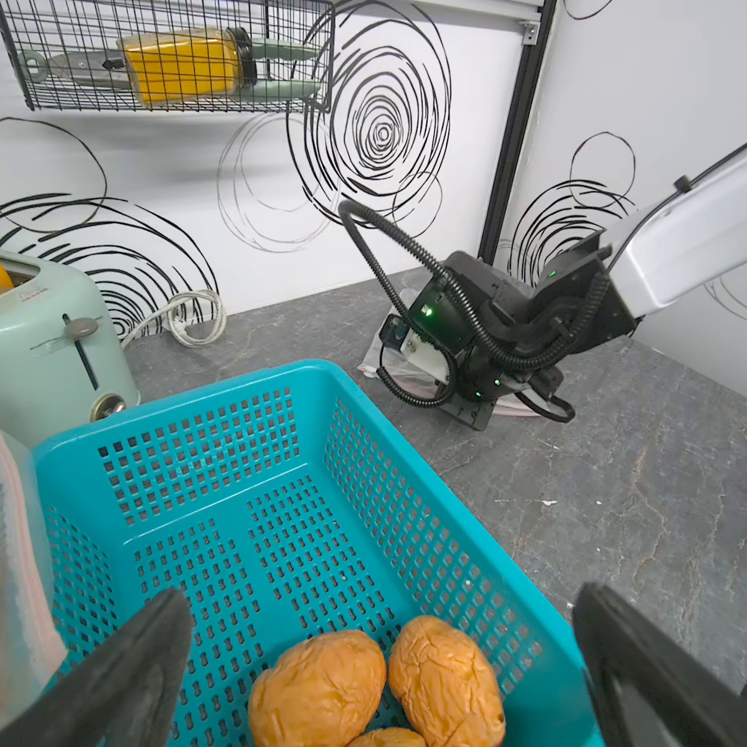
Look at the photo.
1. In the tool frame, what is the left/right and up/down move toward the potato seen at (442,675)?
Right: 3.9 centimeters, down: 18.1 centimeters
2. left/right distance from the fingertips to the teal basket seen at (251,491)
Left: 12.7 centimeters
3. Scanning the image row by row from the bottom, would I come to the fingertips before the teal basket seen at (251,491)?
Yes
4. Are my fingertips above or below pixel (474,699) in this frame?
Above
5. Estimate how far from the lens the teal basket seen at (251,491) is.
Roughly 42.0 centimeters
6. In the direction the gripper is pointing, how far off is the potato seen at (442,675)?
Roughly 8.9 centimeters
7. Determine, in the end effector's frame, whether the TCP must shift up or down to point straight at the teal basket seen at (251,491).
Down
